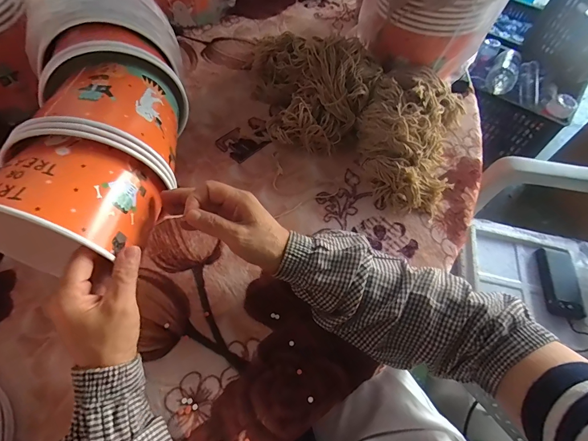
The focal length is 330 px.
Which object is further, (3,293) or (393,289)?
(3,293)

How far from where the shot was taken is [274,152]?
1.624 feet

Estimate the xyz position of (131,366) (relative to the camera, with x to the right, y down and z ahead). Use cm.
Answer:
(-14.0, 12.6, 28.1)

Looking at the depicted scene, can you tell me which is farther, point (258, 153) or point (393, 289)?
point (258, 153)

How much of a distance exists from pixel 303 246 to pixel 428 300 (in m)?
0.13

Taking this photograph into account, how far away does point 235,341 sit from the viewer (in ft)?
1.18

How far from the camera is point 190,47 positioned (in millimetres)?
623

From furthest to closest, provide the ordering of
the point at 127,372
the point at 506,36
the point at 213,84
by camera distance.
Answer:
1. the point at 506,36
2. the point at 213,84
3. the point at 127,372

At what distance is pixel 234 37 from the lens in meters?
0.65

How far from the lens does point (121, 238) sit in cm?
30.4

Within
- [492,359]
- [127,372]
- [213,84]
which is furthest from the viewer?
[213,84]

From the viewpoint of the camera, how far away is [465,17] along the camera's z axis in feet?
1.33

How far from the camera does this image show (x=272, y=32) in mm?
650

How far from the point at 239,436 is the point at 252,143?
1.246ft

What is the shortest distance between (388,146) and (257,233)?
9.32 inches

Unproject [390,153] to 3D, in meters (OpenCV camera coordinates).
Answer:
(0.132, -0.092, 0.453)

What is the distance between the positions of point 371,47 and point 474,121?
20.6 centimetres

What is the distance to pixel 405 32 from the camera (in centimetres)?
44.0

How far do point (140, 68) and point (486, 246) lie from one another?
0.79 m

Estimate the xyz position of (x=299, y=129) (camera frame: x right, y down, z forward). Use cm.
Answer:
(0.9, -13.3, 48.1)

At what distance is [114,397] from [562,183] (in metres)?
0.88

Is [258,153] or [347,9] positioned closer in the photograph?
[258,153]

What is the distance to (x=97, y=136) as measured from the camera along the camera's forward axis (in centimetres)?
30.4
